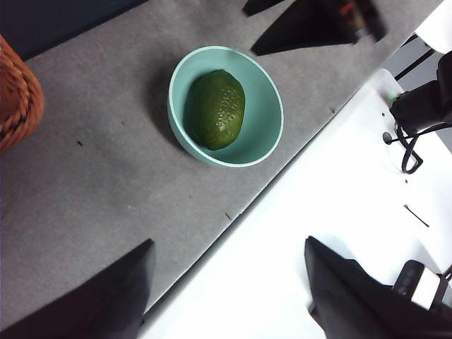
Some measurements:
how much do we translate the arm in the plane perpendicular to the gripper's axis to target the basket at [21, 92]
Tell me briefly.
Answer:
14.5 cm left and 4.4 cm up.
Robot, how far up or down in your own frame do you need to shift to line up with the green avocado at [215, 100]? Answer in a sentence.
Answer:
Go 2.6 cm up.
The teal bowl at [261, 132]: nearer than 10 cm to the end effector's fingertips?
Answer:
No.
Give the along-axis distance from the fingertip plane to the basket at [21, 92]. Answer in a sentence.
Answer:
It's 12.1 cm.
In the direction the gripper is pointing, how far off is the green avocado at [215, 100]? Answer in a sentence.
Answer:
The green avocado at [215, 100] is 20.3 cm ahead.
Find the left/right offset of the green avocado at [215, 100] relative to the tips of the gripper. Tell me briefly.
Answer:
Maybe 1.6 cm left.
